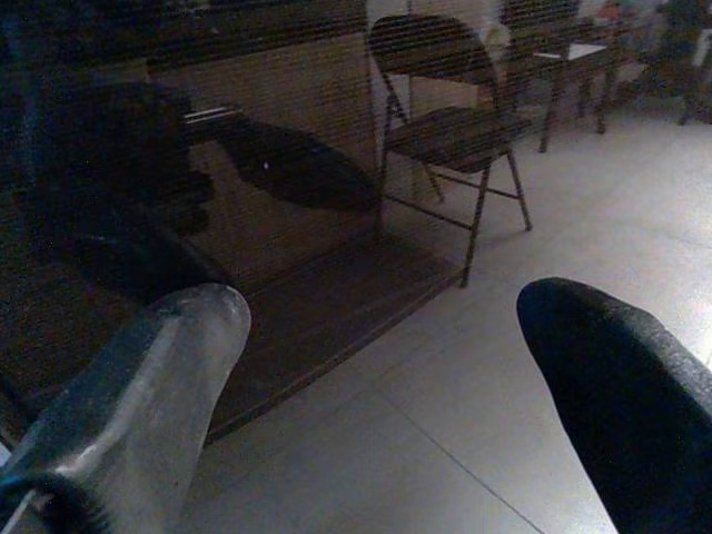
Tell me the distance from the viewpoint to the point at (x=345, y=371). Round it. 98 cm
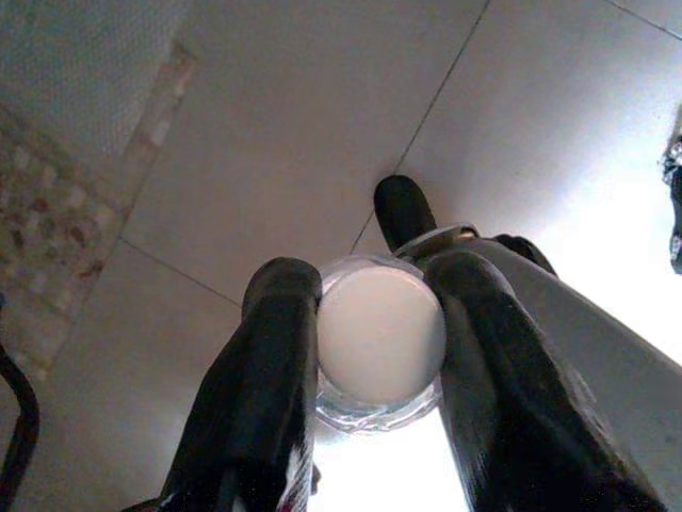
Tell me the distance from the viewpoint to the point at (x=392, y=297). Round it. 9 cm
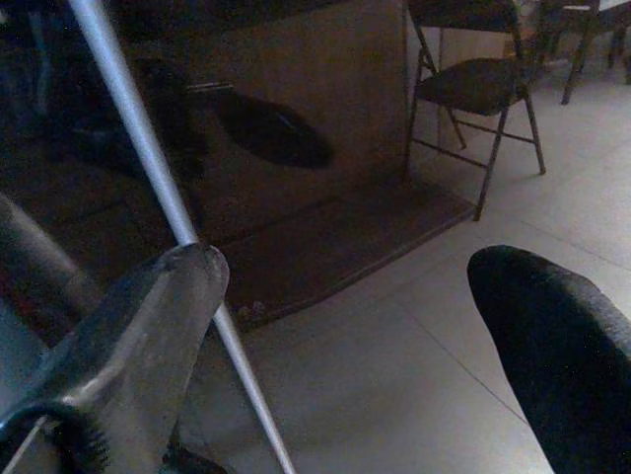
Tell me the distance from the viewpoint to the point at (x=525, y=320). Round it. 8 cm
